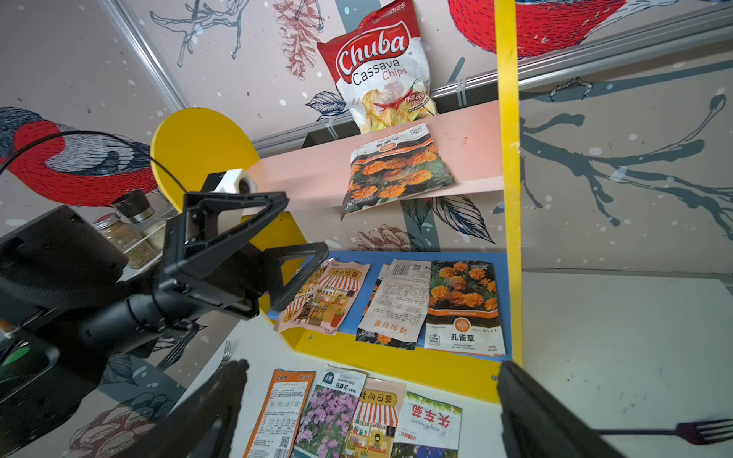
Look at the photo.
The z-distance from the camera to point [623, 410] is 38.3 cm.
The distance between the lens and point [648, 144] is 45.3 cm.
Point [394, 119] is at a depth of 43.1 cm.
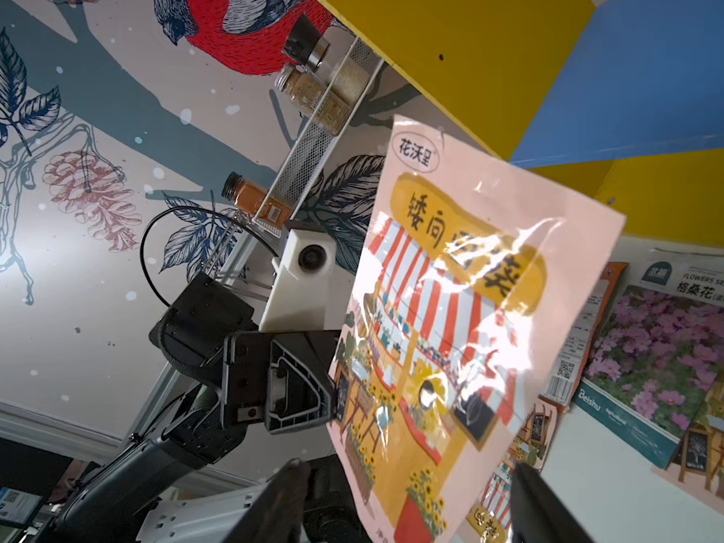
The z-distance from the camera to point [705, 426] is 23.8 cm.
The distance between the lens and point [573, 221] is 9.3 cm.
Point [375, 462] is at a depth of 17.1 cm.
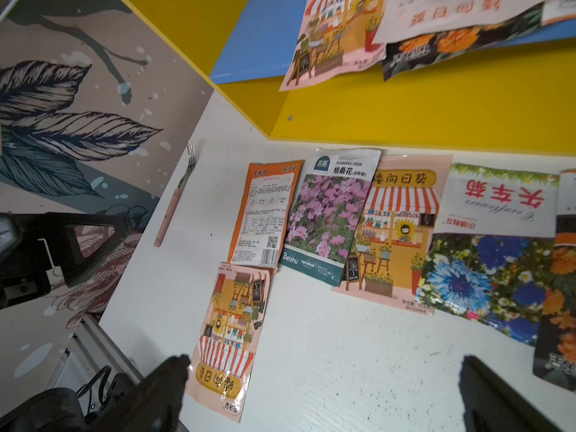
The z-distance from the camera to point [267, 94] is 47.3 cm.
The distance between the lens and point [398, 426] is 24.9 cm.
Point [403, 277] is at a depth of 28.8 cm.
